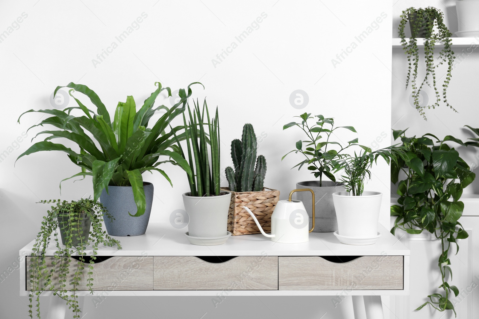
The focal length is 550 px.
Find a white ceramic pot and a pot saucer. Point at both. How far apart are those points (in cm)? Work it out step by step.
White ceramic pot: pixel (207, 215), depth ≈ 158.5 cm
Pot saucer: pixel (357, 240), depth ≈ 159.4 cm
Gap across the image ≈ 44.3 cm
Depth gap = 159.4 - 158.5 = 0.9 cm
Straight-line distance = √(gap across the image² + depth gap²) = √(44.3² + 0.9²) = 44.3 cm
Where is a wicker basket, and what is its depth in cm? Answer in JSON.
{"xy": [256, 206], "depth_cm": 170.6}
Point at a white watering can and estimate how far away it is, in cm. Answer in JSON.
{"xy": [289, 221], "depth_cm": 161.8}
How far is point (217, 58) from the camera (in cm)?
190.9
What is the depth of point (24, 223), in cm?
190.7
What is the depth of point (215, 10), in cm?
190.0
